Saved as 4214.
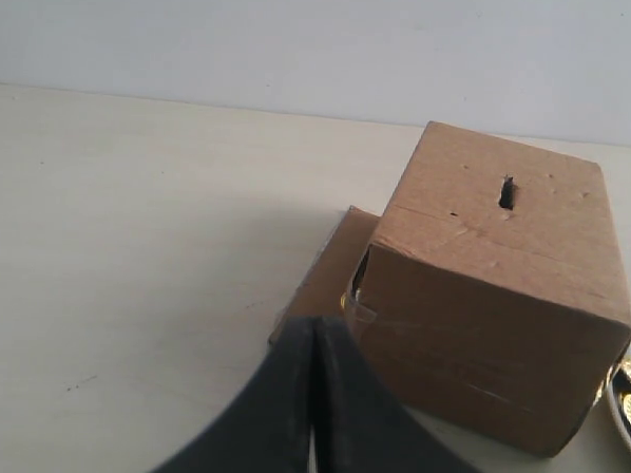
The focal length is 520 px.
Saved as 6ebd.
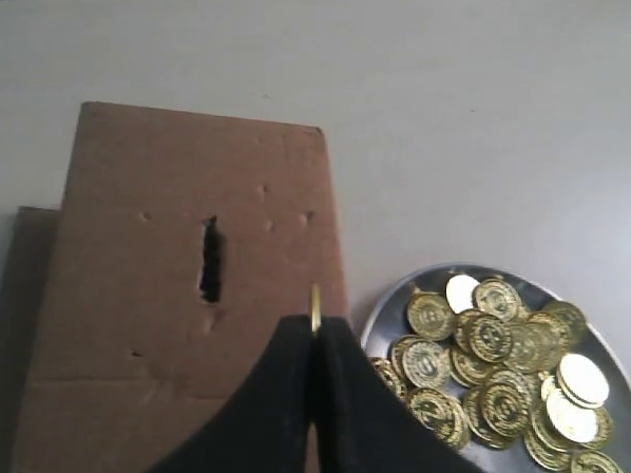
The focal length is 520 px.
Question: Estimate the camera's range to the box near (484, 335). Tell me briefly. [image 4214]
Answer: About 282 millimetres from the camera.

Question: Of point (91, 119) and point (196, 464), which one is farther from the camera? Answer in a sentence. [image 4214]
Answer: Point (91, 119) sits farther back.

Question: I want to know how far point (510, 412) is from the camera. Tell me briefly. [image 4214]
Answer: Roughly 304 millimetres from the viewpoint.

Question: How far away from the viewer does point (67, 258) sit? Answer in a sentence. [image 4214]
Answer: That's 408 millimetres.

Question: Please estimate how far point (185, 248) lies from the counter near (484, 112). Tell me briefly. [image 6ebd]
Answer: Straight line: 379 millimetres.

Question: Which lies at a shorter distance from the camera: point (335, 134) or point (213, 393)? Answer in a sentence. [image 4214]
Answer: The closer one is point (213, 393).

